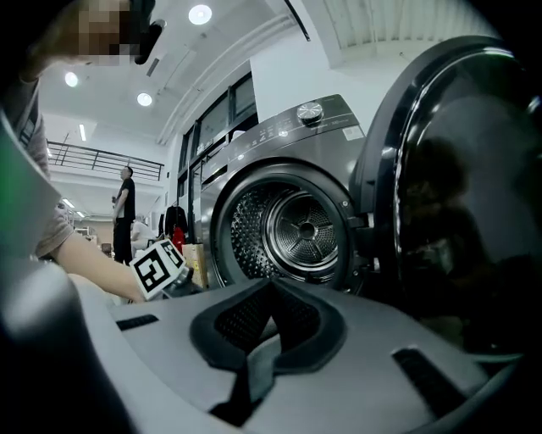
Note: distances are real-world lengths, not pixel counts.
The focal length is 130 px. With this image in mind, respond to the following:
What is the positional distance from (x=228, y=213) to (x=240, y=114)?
3.022 meters

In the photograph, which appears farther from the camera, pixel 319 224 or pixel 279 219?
pixel 279 219

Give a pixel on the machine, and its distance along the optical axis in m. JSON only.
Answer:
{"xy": [301, 225], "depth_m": 0.754}

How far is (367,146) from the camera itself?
0.503 feet

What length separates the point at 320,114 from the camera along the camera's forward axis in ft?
0.818

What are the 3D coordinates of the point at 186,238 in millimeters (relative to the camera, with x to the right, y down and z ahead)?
(-2196, 606, 2958)

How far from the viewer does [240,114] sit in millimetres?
2388

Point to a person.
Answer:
(124,211)

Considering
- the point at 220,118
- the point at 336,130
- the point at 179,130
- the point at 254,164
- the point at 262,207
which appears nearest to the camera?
the point at 336,130

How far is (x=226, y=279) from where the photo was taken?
1.357 feet

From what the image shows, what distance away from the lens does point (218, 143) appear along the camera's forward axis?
2456 millimetres

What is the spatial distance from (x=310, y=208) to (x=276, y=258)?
380 millimetres

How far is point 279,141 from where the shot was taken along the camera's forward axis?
29.9cm

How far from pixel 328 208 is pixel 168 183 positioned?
474.6 cm

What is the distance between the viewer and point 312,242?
0.713 metres

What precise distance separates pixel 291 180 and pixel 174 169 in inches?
185.06

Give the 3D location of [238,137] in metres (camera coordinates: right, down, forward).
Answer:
(-0.110, -0.262, 0.386)

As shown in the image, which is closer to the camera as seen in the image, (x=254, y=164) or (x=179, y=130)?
(x=254, y=164)

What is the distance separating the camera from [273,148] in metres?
0.306
